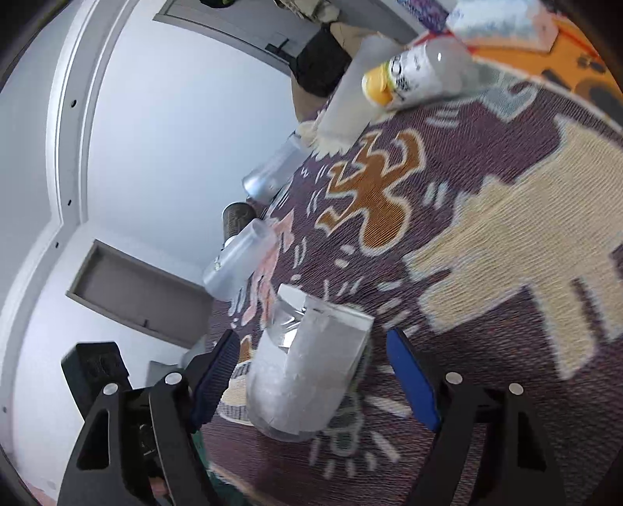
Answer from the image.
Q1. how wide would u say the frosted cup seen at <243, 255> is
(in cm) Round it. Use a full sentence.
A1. In reality, the frosted cup seen at <243, 255> is 7 centimetres wide.

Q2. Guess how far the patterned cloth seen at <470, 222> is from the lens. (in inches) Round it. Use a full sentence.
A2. The patterned cloth seen at <470, 222> lies at roughly 5 inches from the camera.

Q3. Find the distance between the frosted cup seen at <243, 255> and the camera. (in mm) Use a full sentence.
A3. The frosted cup seen at <243, 255> has a depth from the camera of 398 millimetres.

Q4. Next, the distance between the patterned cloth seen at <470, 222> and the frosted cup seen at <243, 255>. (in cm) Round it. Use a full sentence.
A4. The distance separating the patterned cloth seen at <470, 222> and the frosted cup seen at <243, 255> is roughly 35 centimetres.

